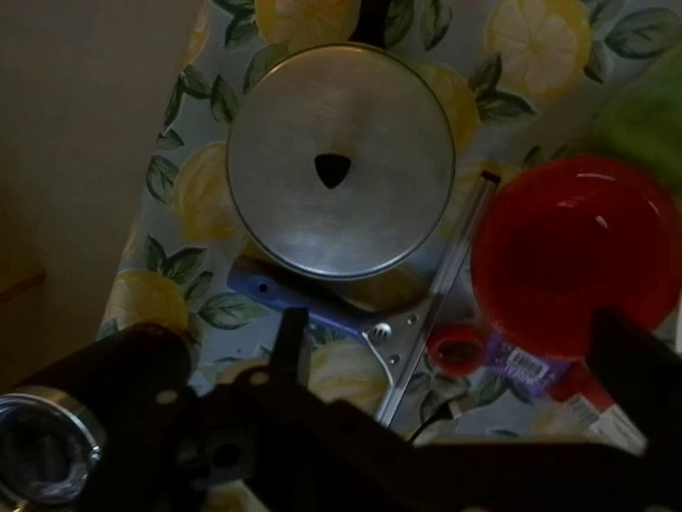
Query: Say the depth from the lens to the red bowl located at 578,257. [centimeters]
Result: 40.2 centimeters
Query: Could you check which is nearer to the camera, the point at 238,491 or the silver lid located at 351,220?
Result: the silver lid located at 351,220
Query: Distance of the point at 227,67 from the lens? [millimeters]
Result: 418 millimeters
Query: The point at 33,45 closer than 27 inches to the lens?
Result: no
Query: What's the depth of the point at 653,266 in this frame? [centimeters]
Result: 36.3 centimeters
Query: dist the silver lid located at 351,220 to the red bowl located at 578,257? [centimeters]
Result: 19.9 centimeters
